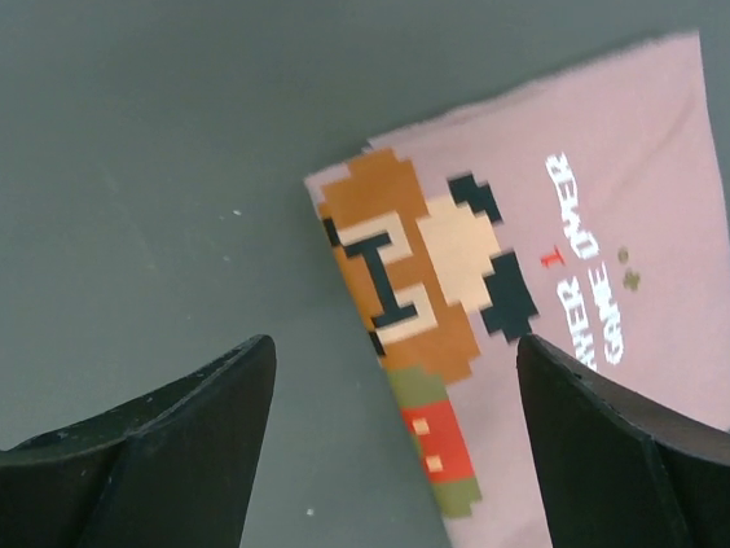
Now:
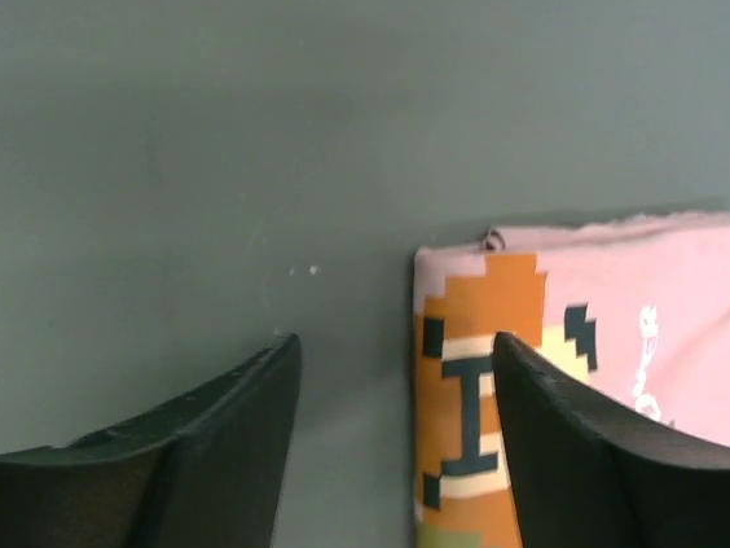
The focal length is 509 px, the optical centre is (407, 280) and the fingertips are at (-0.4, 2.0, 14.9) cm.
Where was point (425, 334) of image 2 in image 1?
[327, 232]
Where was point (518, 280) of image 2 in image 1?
[384, 172]
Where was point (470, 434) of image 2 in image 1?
[384, 293]
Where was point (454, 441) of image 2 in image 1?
[374, 301]
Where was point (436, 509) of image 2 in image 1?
[383, 354]
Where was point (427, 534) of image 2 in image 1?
[388, 374]
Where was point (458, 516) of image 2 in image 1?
[399, 355]
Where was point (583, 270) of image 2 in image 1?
[452, 146]
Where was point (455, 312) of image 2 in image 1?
[339, 209]
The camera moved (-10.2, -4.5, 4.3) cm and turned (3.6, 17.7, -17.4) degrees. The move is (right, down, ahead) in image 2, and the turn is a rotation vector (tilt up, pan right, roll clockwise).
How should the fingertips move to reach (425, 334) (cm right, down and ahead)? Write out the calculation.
In image 1: (327, 232)
Lens distortion: small
Corrected for the turn = (327, 232) rotated by (-3.6, -17.7, 17.4) degrees = (171, 212)
Parallax in x = 171 - 425 = -254 px
Pixels from centre = 171 - 407 = -236 px
Depth = (focal length * move right - pixels from centre * move ahead) / parallax = (509 * (-10.2) - (-236) * 4.3) / (-254) = (-5191.8 - (-1014.8)) / (-254) = -4177 / (-254) = 16.4 cm
Right of the camera = (x - centre x) * depth / focal length = (425 - 407) * 16.4 / 509 = 0.6 cm
Down from the camera = (y - centre y) * depth / focal length = (334 - 280) * 16.4 / 509 = 1.7 cm
From the fingertips = (right, down, depth) - fingertips = (0.6, 1.7, 16.4) - (-0.4, 2.0, 14.9) = (1.0, -0.3, 1.5) cm
If I closed now, would that point be between the fingertips? maybe
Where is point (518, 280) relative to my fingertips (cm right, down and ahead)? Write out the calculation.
In image 1: (384, 172)
Lens distortion: small
Corrected for the turn = (384, 172) rotated by (-3.6, -17.7, 17.4) degrees = (254, 173)
Parallax in x = 254 - 518 = -264 px
Pixels from centre = 254 - 407 = -153 px
Depth = (focal length * move right - pixels from centre * move ahead) / parallax = (509 * (-10.2) - (-153) * 4.3) / (-264) = (-5191.8 - (-657.9)) / (-264) = -4533.9 / (-264) = 17.2 cm
Right of the camera = (x - centre x) * depth / focal length = (518 - 407) * 17.2 / 509 = 3.8 cm
Down from the camera = (y - centre y) * depth / focal length = (280 - 280) * 17.2 / 509 = 0.0 cm
From the fingertips = (right, down, depth) - fingertips = (3.8, 0.0, 17.2) - (-0.4, 2.0, 14.9) = (4.2, -2.0, 2.3) cm
If I closed now, would that point be between the fingertips? no
